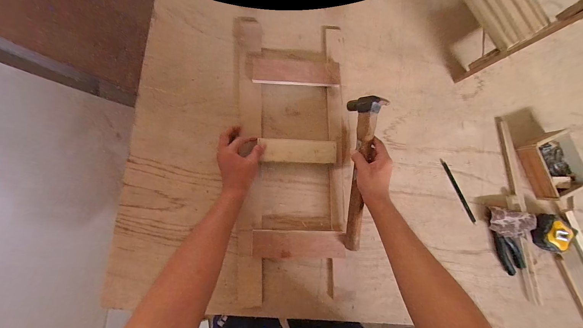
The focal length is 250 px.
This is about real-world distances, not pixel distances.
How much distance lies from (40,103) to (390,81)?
3.354 ft

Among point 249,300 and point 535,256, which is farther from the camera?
point 535,256

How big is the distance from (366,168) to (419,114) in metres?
0.258

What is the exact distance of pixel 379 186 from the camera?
0.437m

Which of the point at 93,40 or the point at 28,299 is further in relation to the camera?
the point at 93,40

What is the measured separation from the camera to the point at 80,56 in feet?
2.883

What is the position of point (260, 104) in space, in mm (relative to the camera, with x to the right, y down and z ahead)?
(-69, -132, 547)

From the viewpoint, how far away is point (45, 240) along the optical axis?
2.464 feet

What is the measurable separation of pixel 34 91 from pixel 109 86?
24.3cm

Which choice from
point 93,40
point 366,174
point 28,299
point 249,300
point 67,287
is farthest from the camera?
point 93,40

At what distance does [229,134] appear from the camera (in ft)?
1.638

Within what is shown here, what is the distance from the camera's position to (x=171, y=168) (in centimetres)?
51.9

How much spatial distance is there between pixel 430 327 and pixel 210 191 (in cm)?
43.5

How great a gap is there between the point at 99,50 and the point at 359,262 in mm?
1137

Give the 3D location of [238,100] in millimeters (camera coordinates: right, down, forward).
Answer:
(-118, -142, 546)

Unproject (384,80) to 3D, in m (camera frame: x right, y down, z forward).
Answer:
(0.225, -0.202, 0.592)

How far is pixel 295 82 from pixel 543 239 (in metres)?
0.679

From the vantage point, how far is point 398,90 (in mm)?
594

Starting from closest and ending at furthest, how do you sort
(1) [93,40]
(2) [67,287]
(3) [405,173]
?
(3) [405,173]
(2) [67,287]
(1) [93,40]

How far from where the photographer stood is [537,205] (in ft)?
1.967

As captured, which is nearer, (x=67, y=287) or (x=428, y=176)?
(x=428, y=176)

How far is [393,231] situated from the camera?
40.8 centimetres

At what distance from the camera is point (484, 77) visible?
62.1 cm
